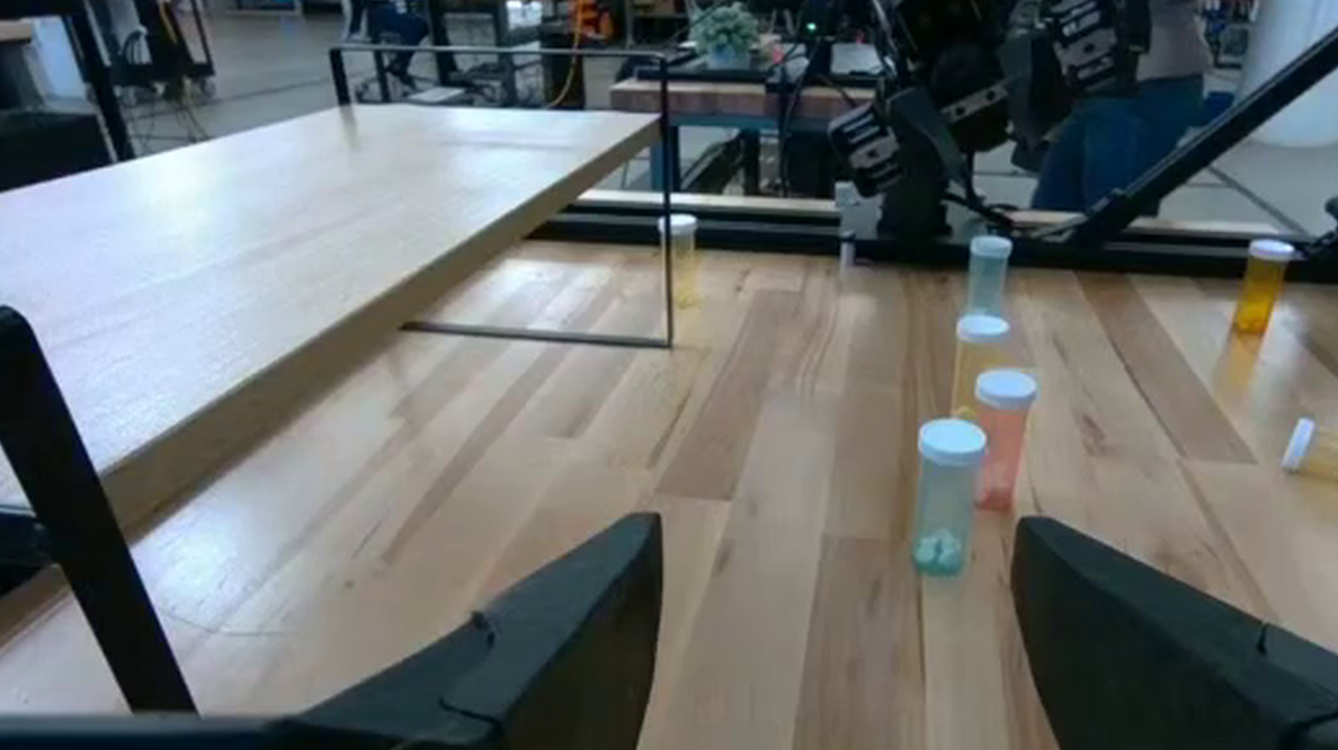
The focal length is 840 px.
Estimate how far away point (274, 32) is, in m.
4.957
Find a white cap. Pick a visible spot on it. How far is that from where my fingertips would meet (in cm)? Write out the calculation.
Where the fingertips would meet: pixel (856, 557), depth: about 11.0 cm
White cap: pixel (947, 439), depth: about 33.0 cm
Ahead = object depth - fingertip depth = 33.0 - 11.0 = 22.0 cm
Right of the fingertips: about 5.6 cm
Down from the fingertips: about -0.8 cm
Total distance = sqrt(ahead^2 + right^2 + down^2) = sqrt(22.0^2 + 5.6^2 + (-0.8)^2) = 22.7 cm
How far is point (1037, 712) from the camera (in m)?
0.295
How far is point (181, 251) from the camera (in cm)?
25.6
